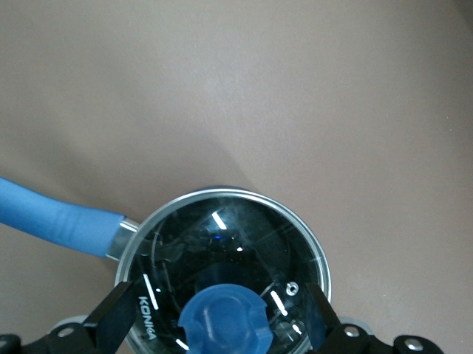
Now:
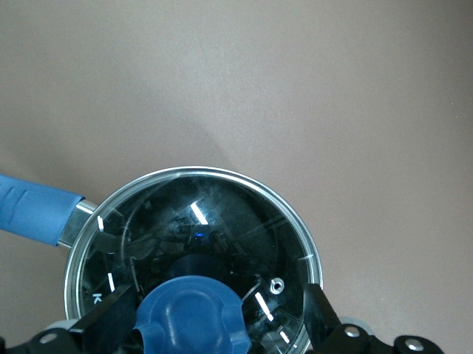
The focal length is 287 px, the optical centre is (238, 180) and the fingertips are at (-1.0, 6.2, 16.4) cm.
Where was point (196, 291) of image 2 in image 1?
[228, 296]
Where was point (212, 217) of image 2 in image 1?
[232, 225]
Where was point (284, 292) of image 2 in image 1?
[298, 293]
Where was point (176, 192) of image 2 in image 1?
[200, 205]
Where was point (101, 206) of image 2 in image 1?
[142, 224]
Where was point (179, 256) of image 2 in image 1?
[208, 263]
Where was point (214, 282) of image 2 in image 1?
[244, 288]
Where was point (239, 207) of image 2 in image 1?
[257, 221]
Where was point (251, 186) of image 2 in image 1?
[269, 204]
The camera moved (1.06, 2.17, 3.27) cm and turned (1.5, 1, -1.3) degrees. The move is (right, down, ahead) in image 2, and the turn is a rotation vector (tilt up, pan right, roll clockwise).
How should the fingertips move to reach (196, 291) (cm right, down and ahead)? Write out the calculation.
In image 1: (228, 296)
Lens distortion: small
Corrected for the turn = (228, 296) rotated by (-1.5, -1, 1.3) degrees = (220, 305)
Disparity in x = 220 - 196 = 24 px
Pixels from centre = 220 - 238 = -18 px
Depth = (focal length · move right - pixels from centre · move ahead) / disparity = (287 · 1.06 - (-18) · 3.27) / 24 = (304.22 - (-58.86)) / 24 = 363.08 / 24 = 15.1 cm
Right of the camera = (x - centre x) · depth / focal length = (196 - 238) · 15.1 / 287 = -2.2 cm
Down from the camera = (y - centre y) · depth / focal length = (291 - 180) · 15.1 / 287 = 5.8 cm
Offset = (right, down, depth) - fingertips = (-2.2, 5.8, 15.1) - (-1.0, 6.2, 16.4) = (-1.2, -0.4, -1.3) cm
Between the fingers? yes
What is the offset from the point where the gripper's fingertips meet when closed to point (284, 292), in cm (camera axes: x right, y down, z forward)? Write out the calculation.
In image 1: (298, 293)
Lens distortion: small
Corrected for the turn = (298, 293) rotated by (-1.5, -1, 1.3) degrees = (291, 303)
Disparity in y = 303 - 292 = 11 px
Pixels from centre = 303 - 180 = 123 px
Depth = (focal length · move down - pixels from centre · move ahead) / disparity = (287 · 2.17 - 123 · 3.27) / 11 = (622.79 - 402.21) / 11 = 220.58 / 11 = 20.1 cm
Right of the camera = (x - centre x) · depth / focal length = (284 - 238) · 20.1 / 287 = 3.2 cm
Down from the camera = (y - centre y) · depth / focal length = (292 - 180) · 20.1 / 287 = 7.8 cm
Offset = (right, down, depth) - fingertips = (3.2, 7.8, 20.1) - (-1.0, 6.2, 16.4) = (4.2, 1.6, 3.7) cm
Between the fingers? no
